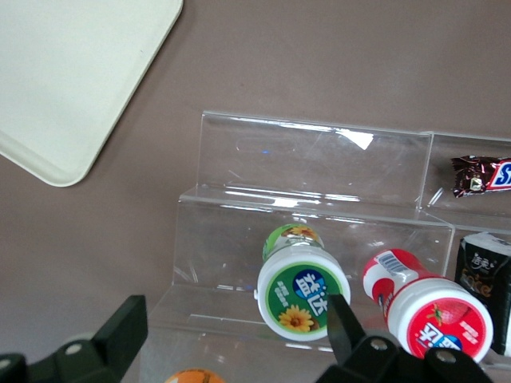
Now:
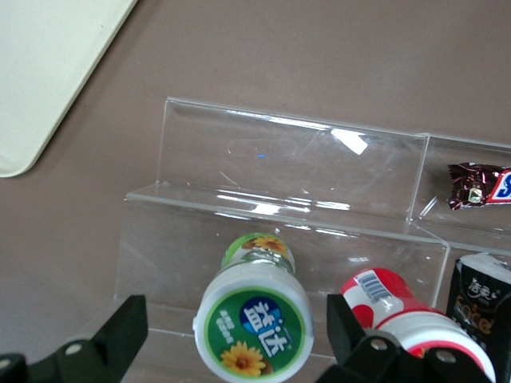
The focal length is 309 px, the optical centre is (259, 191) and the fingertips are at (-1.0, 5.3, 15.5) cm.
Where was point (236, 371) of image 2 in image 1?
[291, 328]
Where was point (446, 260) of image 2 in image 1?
[452, 240]
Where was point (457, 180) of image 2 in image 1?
[460, 171]
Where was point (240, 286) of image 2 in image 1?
[290, 262]
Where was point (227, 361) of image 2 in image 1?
[283, 320]
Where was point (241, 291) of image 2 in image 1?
[292, 266]
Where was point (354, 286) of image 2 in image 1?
[375, 264]
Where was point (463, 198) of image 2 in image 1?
[465, 187]
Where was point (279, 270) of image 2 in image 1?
[319, 249]
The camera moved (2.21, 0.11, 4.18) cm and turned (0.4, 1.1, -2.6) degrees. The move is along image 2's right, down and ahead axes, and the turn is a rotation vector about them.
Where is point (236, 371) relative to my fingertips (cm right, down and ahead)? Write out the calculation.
In image 1: (291, 328)
Lens distortion: small
Without the rotation = (291, 328) rotated by (-0.4, -1.1, 2.6) degrees = (279, 332)
Shift in x = 279 - 236 = 43 px
Pixels from centre = 279 - 259 = 20 px
Depth = (focal length * move right - pixels from centre * move ahead) / shift = (309 * 2.21 - 20 * 4.18) / 43 = (682.89 - 83.6) / 43 = 599.29 / 43 = 13.9 cm
Right of the camera = (x - centre x) * depth / focal length = (236 - 259) * 13.9 / 309 = -1.0 cm
Down from the camera = (y - centre y) * depth / focal length = (371 - 191) * 13.9 / 309 = 8.1 cm
From the fingertips = (right, down, depth) - fingertips = (-1.0, 8.1, 13.9) - (-1.0, 5.3, 15.5) = (0.0, 2.8, -1.6) cm
Between the fingers? no
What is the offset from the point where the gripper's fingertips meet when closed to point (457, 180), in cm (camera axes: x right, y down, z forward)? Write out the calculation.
In image 1: (460, 171)
Lens distortion: small
Without the rotation = (460, 171) rotated by (-0.4, -1.1, 2.6) degrees = (452, 182)
Shift in x = 452 - 457 = -5 px, too small to triangulate
Depth: about 26.1 cm
Right of the camera: about 17.0 cm
Down from the camera: about -1.0 cm
From the fingertips = (right, down, depth) - fingertips = (17.0, -1.0, 26.1) - (-1.0, 5.3, 15.5) = (18.0, -6.3, 10.6) cm
Between the fingers? no
